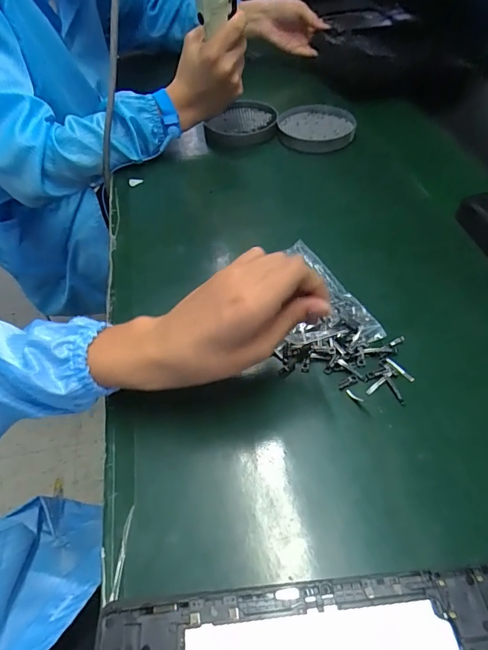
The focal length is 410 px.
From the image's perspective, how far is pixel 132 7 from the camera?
838mm

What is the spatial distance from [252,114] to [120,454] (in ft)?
1.861

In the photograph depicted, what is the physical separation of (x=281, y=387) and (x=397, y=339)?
112 mm

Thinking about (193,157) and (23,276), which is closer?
(193,157)

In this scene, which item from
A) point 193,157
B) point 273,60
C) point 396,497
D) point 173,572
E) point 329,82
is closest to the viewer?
point 173,572

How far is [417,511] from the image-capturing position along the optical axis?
268 millimetres

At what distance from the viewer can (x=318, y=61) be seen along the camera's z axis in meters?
0.735

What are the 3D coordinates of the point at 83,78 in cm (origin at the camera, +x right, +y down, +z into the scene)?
(-27.6, -42.3, 70.1)

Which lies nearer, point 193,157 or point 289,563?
point 289,563

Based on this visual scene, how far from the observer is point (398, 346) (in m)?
0.357

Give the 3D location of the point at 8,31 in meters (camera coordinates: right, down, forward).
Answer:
(-0.301, -0.376, 0.523)

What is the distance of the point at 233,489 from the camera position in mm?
283

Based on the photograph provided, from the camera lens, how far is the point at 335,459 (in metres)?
0.297

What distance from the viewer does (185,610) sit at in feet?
0.711

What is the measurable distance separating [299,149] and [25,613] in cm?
60.6

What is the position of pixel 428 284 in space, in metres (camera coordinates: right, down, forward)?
(0.186, -0.041, 0.412)

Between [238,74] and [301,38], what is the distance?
334 mm

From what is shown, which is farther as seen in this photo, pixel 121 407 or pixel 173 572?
pixel 121 407

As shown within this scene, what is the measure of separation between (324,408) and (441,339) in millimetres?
134

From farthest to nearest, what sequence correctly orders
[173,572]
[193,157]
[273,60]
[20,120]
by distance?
[273,60] → [193,157] → [20,120] → [173,572]

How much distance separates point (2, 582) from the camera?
30.4 cm

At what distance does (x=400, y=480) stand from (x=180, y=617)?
16.4 centimetres

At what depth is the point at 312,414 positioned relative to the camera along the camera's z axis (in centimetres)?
32.2
